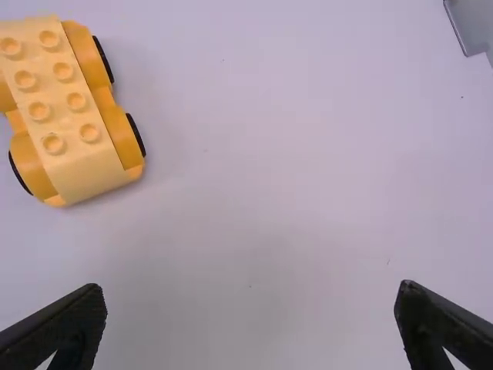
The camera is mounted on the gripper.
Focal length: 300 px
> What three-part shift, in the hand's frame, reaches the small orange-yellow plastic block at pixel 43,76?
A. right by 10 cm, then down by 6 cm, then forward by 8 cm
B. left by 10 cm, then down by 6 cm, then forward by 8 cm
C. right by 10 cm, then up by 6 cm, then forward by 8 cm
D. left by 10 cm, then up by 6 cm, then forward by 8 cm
D. left by 10 cm, then up by 6 cm, then forward by 8 cm
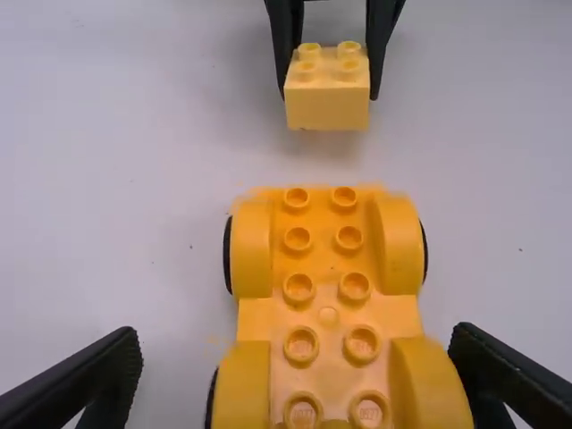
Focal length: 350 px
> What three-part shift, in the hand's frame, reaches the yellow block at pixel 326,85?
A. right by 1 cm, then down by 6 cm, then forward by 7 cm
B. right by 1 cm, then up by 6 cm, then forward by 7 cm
B. right by 1 cm, then up by 6 cm, then forward by 7 cm
